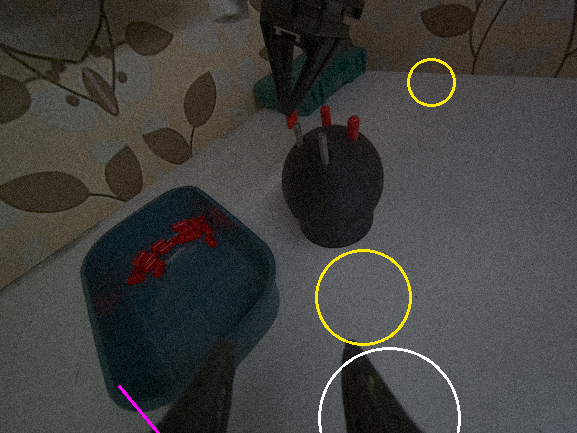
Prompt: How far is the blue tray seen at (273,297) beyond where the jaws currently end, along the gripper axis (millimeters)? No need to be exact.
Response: 107

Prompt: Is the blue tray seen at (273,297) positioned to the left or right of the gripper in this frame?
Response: left

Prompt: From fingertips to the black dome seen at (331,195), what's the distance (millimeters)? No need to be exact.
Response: 166

